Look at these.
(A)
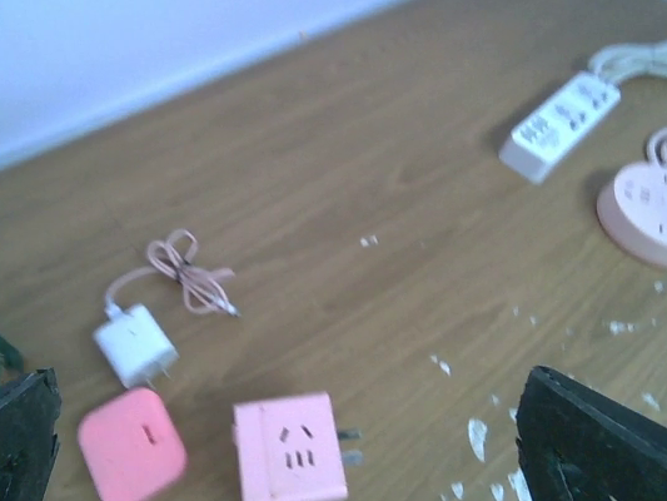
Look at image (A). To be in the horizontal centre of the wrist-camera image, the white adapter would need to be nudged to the right.
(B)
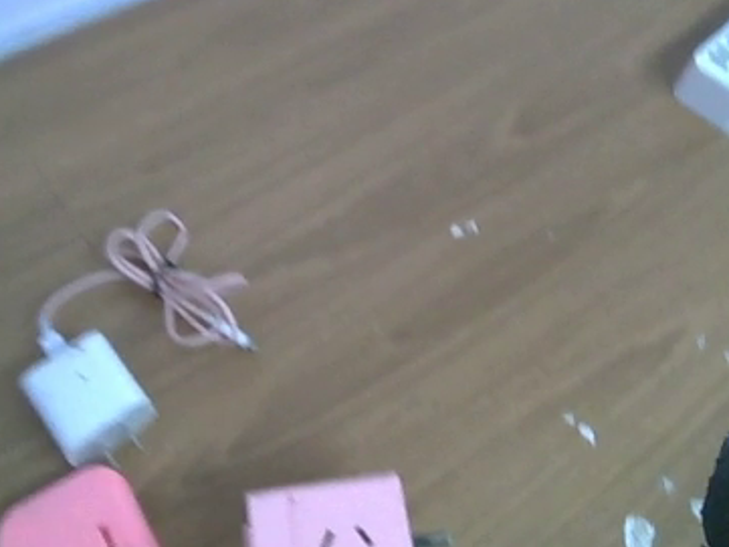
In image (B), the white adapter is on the left.
